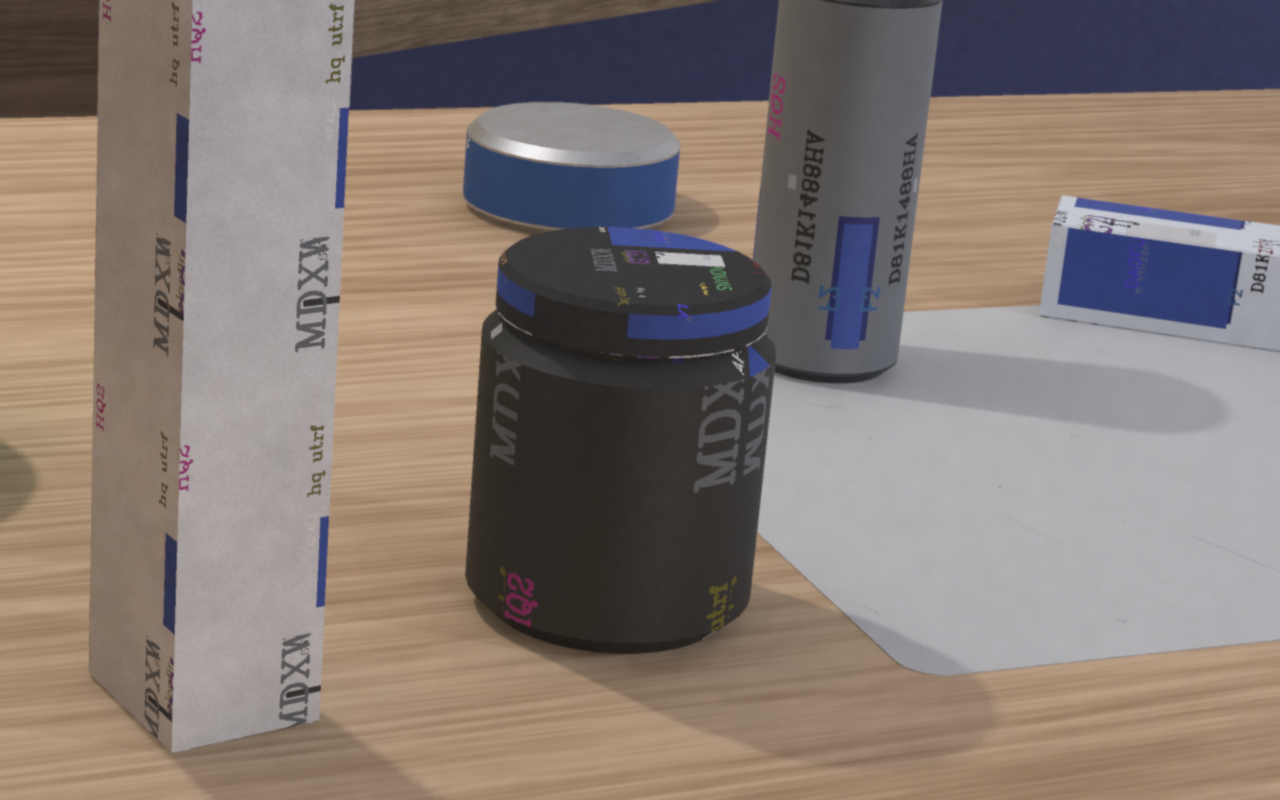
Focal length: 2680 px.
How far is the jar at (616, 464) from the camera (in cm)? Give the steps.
True size ≈ 11.4 cm
Edges: (598, 652), (640, 229)
Size in pixels = √((640 - 598)² + (652 - 229)²) = 425 px
Depth = focal length · true size / size in pixels = 2680 · 11.4 / 425 = 71.9 cm
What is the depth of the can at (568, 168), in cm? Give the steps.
True size ≈ 8.4 cm
Edges: (464, 168), (677, 168)
Size in pixels = 677 - 464 = 213 px
Depth = focal length · true size / size in pixels = 2680 · 8.4 / 213 = 105.7 cm
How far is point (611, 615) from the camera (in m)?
0.679
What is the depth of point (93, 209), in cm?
102.2
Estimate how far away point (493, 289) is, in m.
0.970
